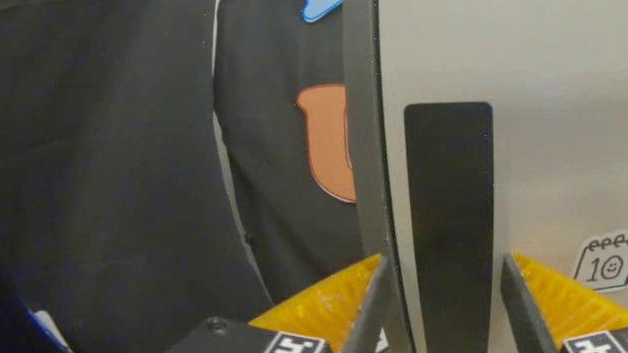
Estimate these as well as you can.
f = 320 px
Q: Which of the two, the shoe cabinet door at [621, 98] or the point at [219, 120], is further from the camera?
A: The point at [219, 120].
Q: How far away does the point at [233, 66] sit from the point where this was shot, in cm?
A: Around 93.3 centimeters.
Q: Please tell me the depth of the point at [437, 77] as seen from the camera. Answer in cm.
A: Around 12.1 centimeters.
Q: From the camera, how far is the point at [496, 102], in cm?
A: Around 11.1 centimeters.
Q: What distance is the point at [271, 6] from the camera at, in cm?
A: Around 82.0 centimeters.
